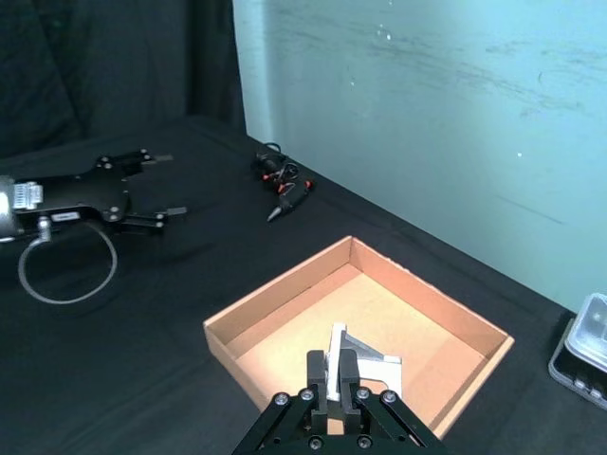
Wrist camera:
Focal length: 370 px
1. From this vantage point, how far off is the box floor at (380, 313) in inches? Roughly is fine. Digits only.
16
2. Estimate the camera's range to point (333, 242). I need it in inches. Roughly is fine. Digits only.
20
3. is point (351, 164) closer than 70 inches to the camera
(Y/N)
Y
4. Answer this for the image: point (570, 420) closer to the camera than point (457, 217)? (Y/N)
Y
5. How far away from the viewer does point (141, 325) sit in inches? Roughly is fine. Digits only.
15
6. Point (299, 144) closer than point (200, 338)? (Y/N)
N
